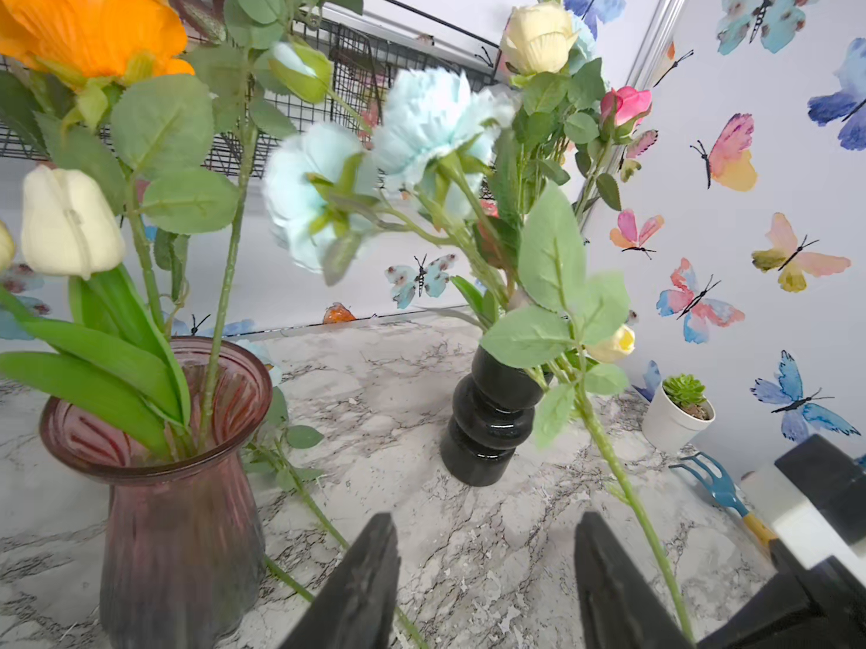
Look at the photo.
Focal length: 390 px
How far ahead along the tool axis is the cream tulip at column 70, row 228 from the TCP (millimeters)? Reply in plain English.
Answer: The along-axis distance from the fingertips to the cream tulip at column 70, row 228 works out to 95 millimeters.
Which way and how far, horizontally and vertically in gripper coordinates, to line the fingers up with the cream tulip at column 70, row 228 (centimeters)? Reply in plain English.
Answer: To center the cream tulip at column 70, row 228 on the tool axis, the gripper moves 16.8 centimeters to the left and 4.1 centimeters up.
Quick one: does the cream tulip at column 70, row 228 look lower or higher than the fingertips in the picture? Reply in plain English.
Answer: In the picture, the cream tulip at column 70, row 228 appears higher than the fingertips.
